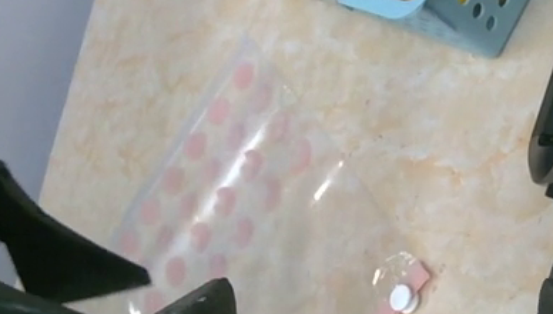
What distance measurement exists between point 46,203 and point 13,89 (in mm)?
169

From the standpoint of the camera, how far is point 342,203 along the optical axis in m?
0.423

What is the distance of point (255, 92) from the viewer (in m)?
0.541

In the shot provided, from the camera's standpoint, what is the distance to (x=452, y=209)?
0.351 m

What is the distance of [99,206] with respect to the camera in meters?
0.709

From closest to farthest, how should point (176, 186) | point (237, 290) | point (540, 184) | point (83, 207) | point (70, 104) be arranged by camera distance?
point (540, 184)
point (237, 290)
point (176, 186)
point (83, 207)
point (70, 104)

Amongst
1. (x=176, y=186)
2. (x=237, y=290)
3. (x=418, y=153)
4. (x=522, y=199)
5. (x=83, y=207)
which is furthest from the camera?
(x=83, y=207)

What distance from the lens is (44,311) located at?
12.86 inches

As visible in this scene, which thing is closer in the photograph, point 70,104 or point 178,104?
point 178,104

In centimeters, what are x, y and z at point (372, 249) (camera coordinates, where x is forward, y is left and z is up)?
(39.1, -6.2, -5.9)

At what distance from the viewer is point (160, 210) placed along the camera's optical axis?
1.993ft

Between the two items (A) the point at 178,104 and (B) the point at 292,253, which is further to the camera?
(A) the point at 178,104

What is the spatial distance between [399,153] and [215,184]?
20.3 centimetres

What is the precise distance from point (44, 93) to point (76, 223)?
248 millimetres

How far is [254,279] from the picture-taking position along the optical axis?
0.475 metres

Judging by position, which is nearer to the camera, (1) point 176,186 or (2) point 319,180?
(2) point 319,180

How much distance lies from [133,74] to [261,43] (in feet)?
0.747

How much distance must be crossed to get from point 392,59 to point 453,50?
52 millimetres

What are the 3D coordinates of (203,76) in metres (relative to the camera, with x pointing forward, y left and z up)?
(0.618, 0.066, 0.075)

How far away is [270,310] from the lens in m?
0.451

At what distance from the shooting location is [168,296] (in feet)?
1.826

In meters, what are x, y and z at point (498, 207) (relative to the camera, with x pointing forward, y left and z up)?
(0.327, -0.123, -0.028)

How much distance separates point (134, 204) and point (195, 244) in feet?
0.415
